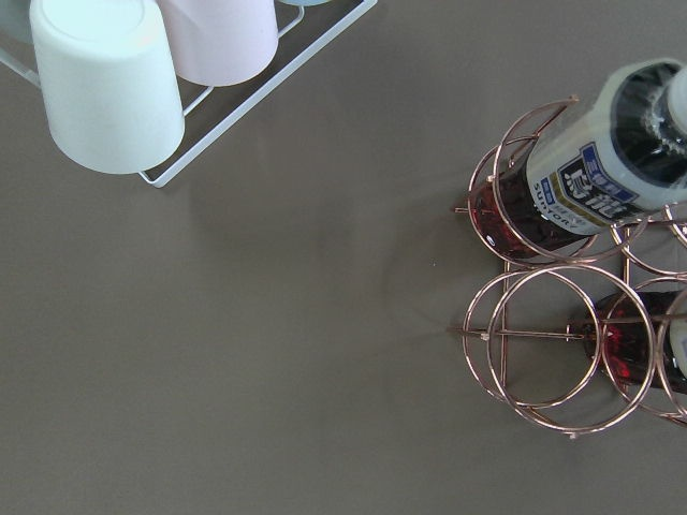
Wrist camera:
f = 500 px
### Check whether the distance from the camera to point (254, 303) exceeds 50 centimeters. True or false?
False

### Where along the depth axis is point (352, 159), counting from the camera?
It's roughly 37.5 centimeters from the lens.

### What depth does the camera see point (1, 361) at?
It's 36.9 centimeters away.

